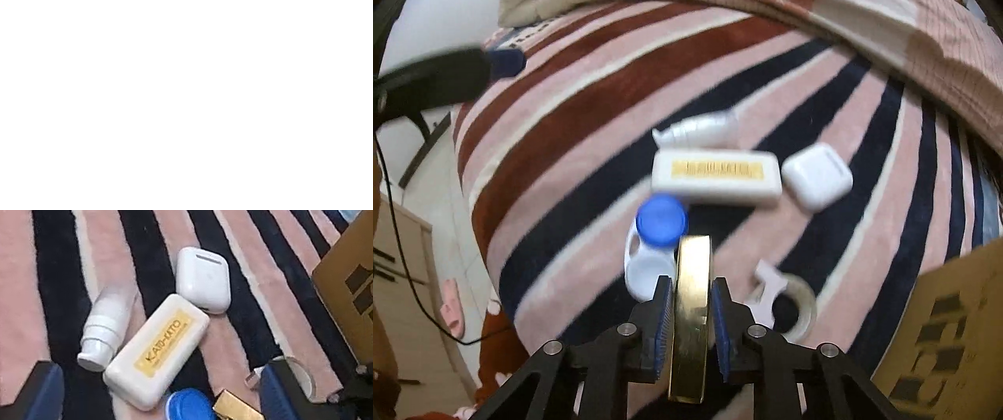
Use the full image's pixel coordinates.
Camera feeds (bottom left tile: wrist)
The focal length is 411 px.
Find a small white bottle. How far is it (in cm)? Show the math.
Pixel: (103, 331)
Edges: (85, 322), (125, 335)
Apparent span = sqrt((125 - 85)^2 + (335 - 322)^2) = 42 px
True span: about 2.5 cm
Distance from the camera = focal length * true span / apparent span = 411 * 2.5 / 42 = 24.5 cm
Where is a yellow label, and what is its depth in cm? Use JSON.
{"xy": [156, 351], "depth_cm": 24.1}
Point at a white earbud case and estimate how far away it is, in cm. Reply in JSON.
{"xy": [203, 277], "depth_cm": 30.0}
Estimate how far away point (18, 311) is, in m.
0.238
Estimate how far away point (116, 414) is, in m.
0.218
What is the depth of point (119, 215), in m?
0.332
